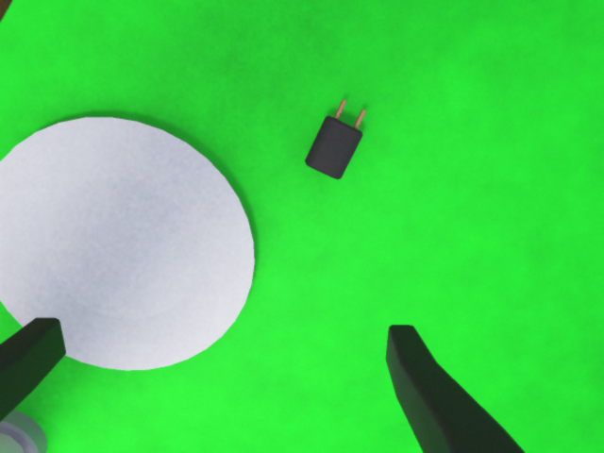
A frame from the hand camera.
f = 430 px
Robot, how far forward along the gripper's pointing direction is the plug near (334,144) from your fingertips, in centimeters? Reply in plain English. Along the gripper's pointing direction, the plug near (334,144) lies ahead of the fingertips by 26.5 cm.
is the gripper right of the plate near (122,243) yes
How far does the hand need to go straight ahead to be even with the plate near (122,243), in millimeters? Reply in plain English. The along-axis distance from the fingertips to the plate near (122,243) works out to 270 mm.
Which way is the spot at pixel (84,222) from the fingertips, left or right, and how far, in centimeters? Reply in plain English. The left-right offset of the spot at pixel (84,222) with respect to the end effector is 18.3 cm to the left.
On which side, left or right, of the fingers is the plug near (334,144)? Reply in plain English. Compared with the jaws, the plug near (334,144) is off to the right.
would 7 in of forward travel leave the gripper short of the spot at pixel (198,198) yes
